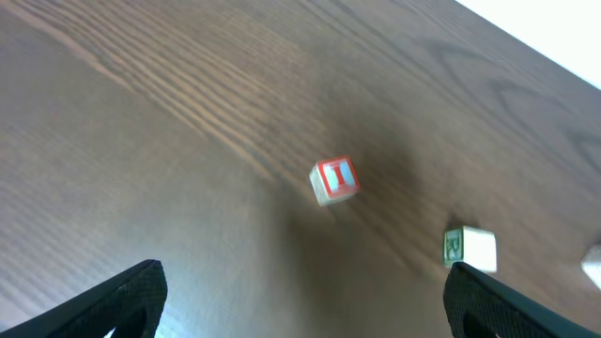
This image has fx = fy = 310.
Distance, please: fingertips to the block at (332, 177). 0.159 m.
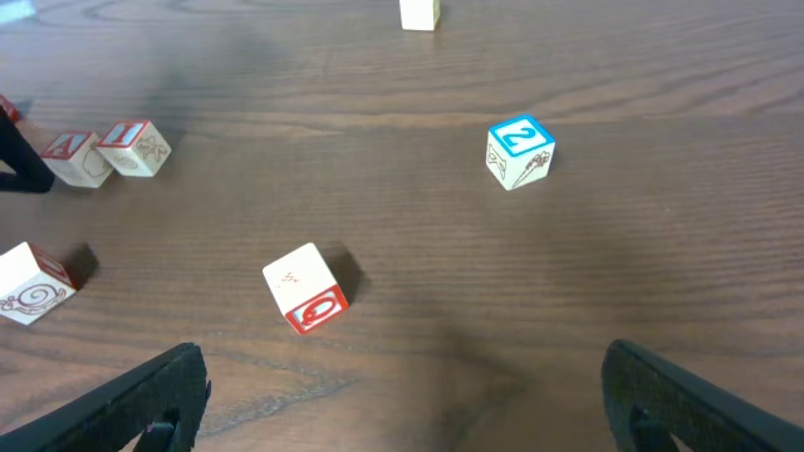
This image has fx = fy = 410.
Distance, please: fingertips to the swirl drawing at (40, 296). 0.249 m.
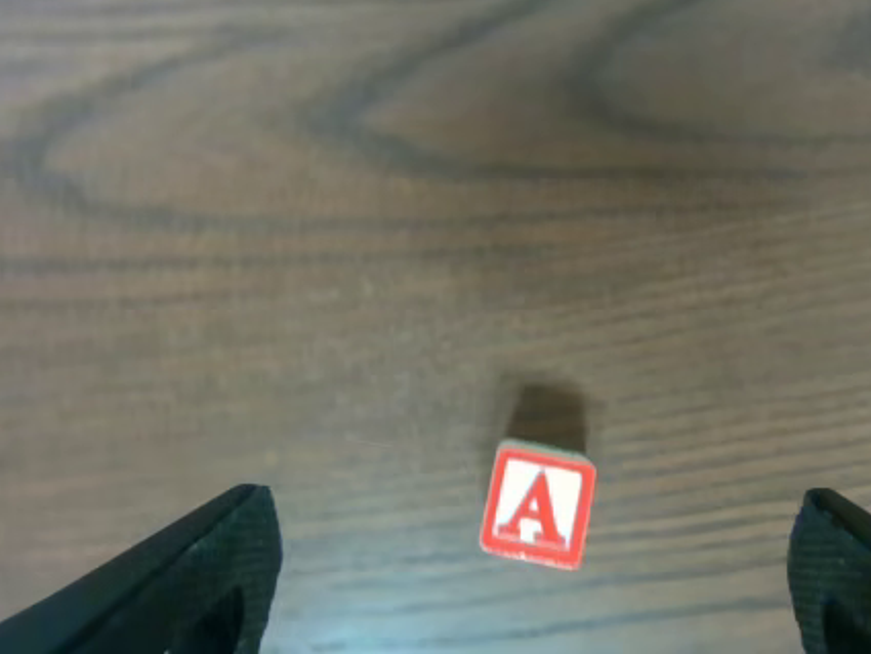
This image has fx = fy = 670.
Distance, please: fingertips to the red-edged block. 0.106 m.
